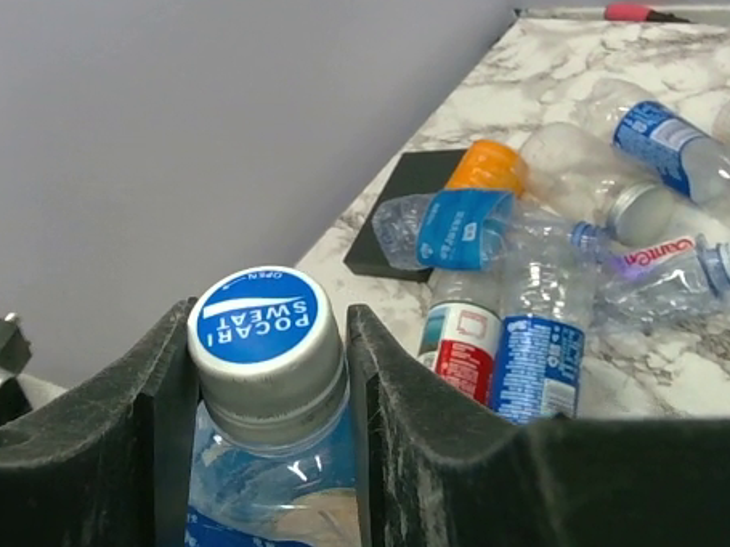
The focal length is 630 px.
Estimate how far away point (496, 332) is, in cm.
48.8
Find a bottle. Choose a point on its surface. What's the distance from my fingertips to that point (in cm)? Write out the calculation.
Where the fingertips would meet: pixel (280, 320), depth: about 14.9 cm
Bottle: pixel (576, 172), depth: about 53.7 cm
Ahead = object depth - fingertip depth = 53.7 - 14.9 = 38.8 cm
Right of the fingertips: about 23.9 cm
Down from the fingertips: about -7.5 cm
Straight-line distance = sqrt(ahead^2 + right^2 + down^2) = sqrt(38.8^2 + 23.9^2 + (-7.5)^2) = 46.2 cm
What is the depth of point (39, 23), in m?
0.604
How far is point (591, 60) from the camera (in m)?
0.690
